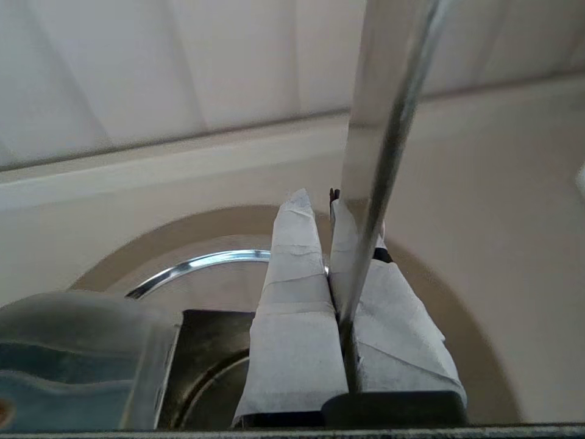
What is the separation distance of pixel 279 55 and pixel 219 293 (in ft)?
0.568

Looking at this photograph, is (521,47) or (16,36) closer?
(16,36)

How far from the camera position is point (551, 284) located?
0.269 m

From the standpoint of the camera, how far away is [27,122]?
279mm

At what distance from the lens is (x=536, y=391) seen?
0.757 feet

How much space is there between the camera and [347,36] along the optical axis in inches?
11.12

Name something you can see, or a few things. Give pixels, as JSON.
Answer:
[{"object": "ring", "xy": [228, 258]}]

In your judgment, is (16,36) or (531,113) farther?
(531,113)

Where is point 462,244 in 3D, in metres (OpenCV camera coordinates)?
(0.125, 0.019, 0.287)

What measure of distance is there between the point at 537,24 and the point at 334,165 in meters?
0.193

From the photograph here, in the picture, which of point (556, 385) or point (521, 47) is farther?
point (521, 47)

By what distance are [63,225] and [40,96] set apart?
3.67 inches

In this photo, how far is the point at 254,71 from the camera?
0.288 m

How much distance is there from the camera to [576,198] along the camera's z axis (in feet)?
1.017

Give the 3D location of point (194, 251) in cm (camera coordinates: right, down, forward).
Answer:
(-6.8, 2.2, 27.2)

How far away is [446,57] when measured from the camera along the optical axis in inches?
12.28

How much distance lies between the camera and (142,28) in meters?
0.247

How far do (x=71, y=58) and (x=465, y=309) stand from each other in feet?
1.000
